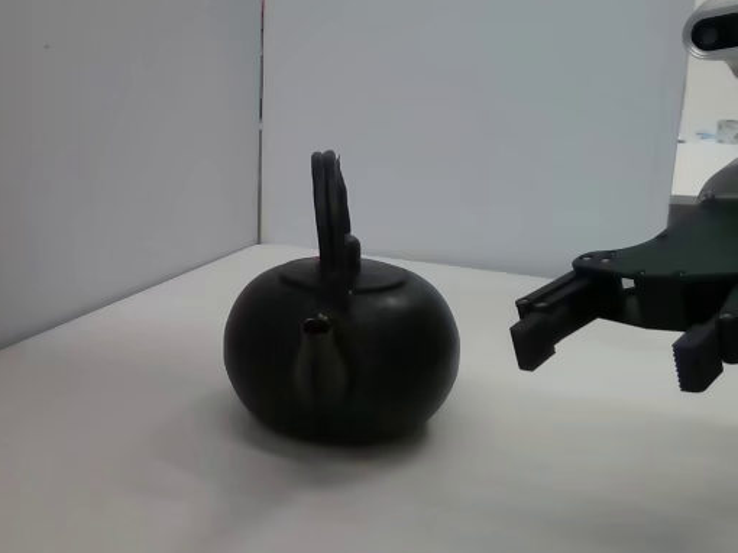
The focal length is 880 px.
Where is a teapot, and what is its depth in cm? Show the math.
Pixel: (369, 375)
Opposite edges: (266, 271), (456, 372)
Size in pixels = sqrt((456 - 266)^2 + (372 - 271)^2) = 215 px
Physical size: about 12.0 cm
Depth = focal length * physical size / size in pixels = 880 * 12.0 / 215 = 49.1 cm
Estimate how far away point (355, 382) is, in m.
0.450
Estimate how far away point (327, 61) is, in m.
0.883
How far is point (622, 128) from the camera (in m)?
0.778
